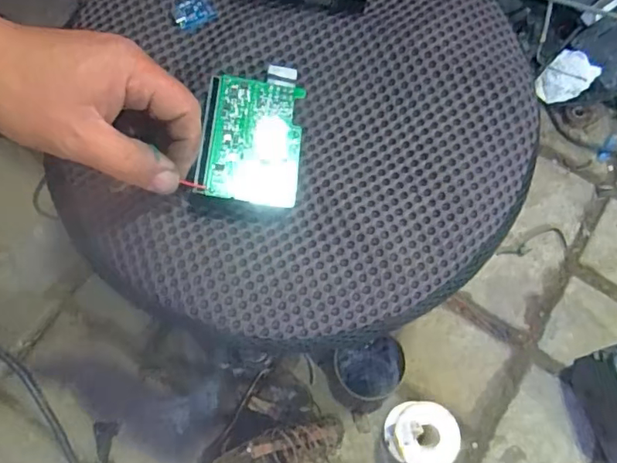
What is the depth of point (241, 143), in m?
0.311
